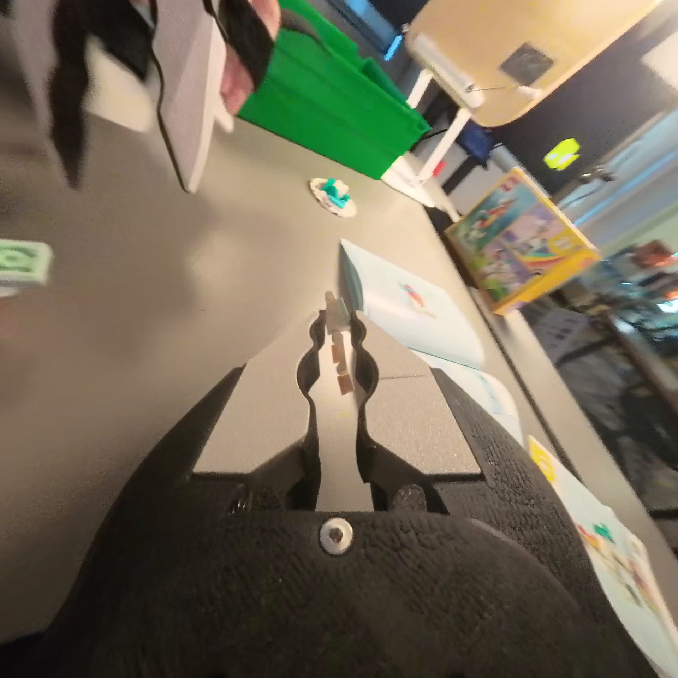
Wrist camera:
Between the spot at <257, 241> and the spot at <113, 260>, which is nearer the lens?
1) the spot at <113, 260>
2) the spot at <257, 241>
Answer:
1) the spot at <113, 260>
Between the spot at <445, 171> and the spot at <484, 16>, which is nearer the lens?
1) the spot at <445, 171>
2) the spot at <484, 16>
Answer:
2) the spot at <484, 16>
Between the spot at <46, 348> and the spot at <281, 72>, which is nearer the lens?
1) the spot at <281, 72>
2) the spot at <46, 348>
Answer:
2) the spot at <46, 348>
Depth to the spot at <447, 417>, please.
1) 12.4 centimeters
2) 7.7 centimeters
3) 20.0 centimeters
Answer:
2) 7.7 centimeters
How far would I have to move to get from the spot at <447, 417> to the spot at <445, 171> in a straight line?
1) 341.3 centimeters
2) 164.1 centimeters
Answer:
1) 341.3 centimeters
